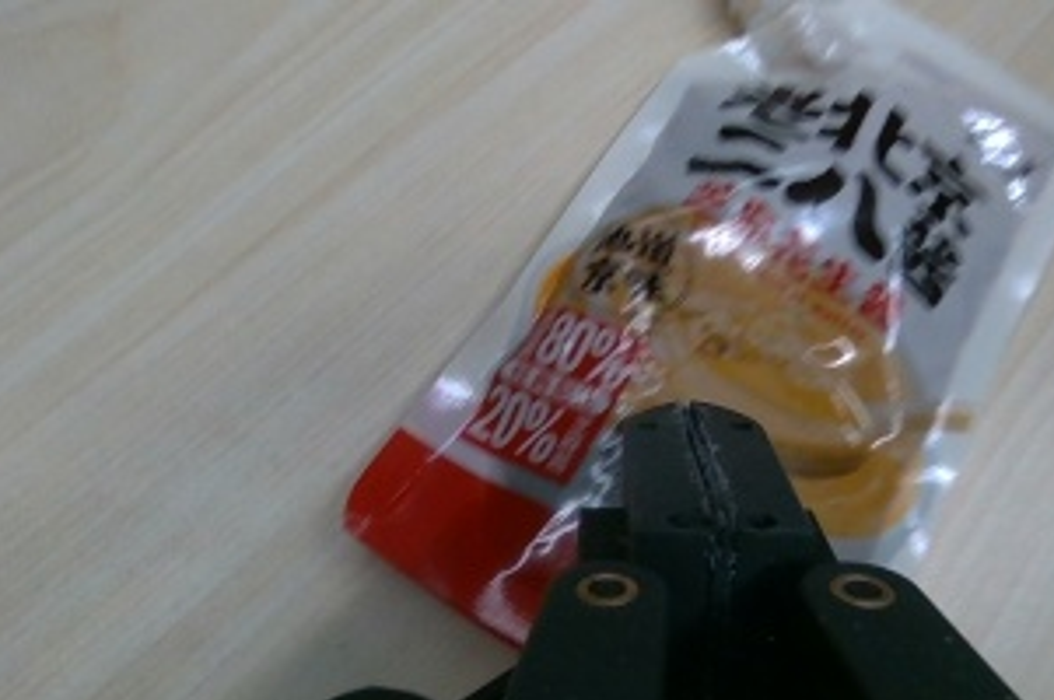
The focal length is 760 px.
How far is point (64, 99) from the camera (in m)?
0.153
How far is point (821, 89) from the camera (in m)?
0.158
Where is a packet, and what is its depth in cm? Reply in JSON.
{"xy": [782, 271], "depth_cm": 13.9}
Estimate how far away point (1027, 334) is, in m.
0.167
